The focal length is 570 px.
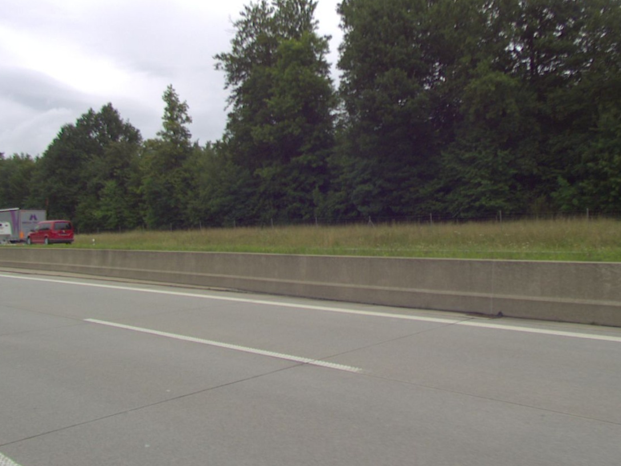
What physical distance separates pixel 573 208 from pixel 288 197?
30.3 m

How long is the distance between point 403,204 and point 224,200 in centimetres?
2305

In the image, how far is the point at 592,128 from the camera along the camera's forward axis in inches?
1806

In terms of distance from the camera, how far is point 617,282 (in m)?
8.99

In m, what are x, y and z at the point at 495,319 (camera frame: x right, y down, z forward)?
(3.06, 1.38, 9.39)

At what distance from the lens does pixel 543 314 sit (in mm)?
9662

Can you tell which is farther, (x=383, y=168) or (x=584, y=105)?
(x=383, y=168)

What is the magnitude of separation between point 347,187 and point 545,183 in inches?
816

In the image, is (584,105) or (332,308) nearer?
(332,308)

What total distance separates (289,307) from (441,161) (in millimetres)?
43225

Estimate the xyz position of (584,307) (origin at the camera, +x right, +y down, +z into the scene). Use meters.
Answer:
(4.45, 1.17, 9.25)

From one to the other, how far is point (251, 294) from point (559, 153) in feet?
133

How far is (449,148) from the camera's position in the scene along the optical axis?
53779 mm

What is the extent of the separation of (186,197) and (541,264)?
73.4 m

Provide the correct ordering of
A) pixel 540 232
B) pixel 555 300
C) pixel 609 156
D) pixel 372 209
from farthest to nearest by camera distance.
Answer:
pixel 372 209 → pixel 609 156 → pixel 540 232 → pixel 555 300

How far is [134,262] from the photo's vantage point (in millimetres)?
19385

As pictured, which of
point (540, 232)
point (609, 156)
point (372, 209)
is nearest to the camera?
point (540, 232)

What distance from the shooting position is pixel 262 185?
222ft

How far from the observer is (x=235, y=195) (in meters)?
68.0

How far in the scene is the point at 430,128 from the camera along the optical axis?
2100 inches

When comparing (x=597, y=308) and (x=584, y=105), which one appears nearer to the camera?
(x=597, y=308)

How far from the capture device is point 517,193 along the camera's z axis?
47231mm

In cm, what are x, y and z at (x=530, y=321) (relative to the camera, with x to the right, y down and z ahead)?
(356, 139, 922)
